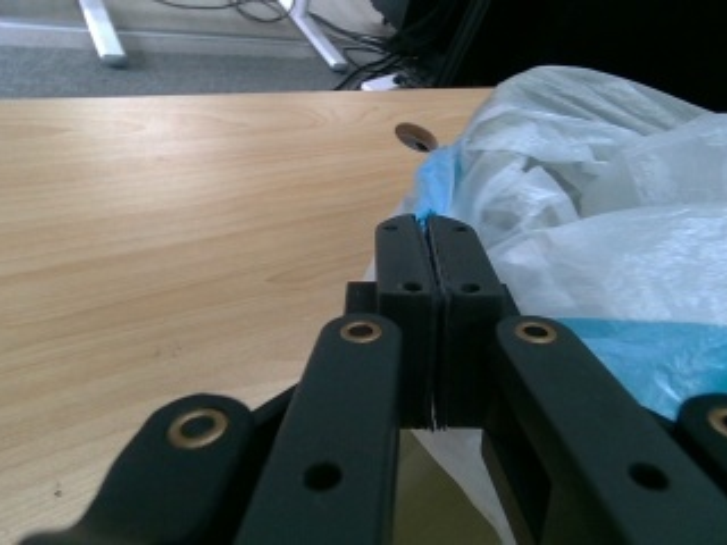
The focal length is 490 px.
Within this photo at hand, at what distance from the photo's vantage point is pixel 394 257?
10.1 cm

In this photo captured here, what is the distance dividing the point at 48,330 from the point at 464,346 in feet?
0.862

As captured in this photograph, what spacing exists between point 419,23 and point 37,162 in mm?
1677

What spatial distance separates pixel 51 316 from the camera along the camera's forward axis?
277 mm

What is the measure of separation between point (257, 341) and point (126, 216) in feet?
0.413

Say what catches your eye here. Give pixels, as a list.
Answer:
- bag (659, 214)

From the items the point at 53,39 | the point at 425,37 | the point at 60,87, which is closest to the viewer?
the point at 60,87

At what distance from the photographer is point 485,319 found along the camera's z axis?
86 millimetres

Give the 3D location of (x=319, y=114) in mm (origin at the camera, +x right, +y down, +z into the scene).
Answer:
(-43, -155, 486)

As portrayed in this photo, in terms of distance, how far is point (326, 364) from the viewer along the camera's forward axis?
0.227 ft

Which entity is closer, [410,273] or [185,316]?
[410,273]

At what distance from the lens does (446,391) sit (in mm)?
90

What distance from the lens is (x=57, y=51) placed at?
1.408 metres

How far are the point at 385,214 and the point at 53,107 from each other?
0.868ft

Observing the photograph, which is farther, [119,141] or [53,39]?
[53,39]

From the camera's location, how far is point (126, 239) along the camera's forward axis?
32.4cm

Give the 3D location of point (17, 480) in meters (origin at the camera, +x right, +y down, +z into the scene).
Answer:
(-0.153, 0.092, 0.225)

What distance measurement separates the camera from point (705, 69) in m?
1.149
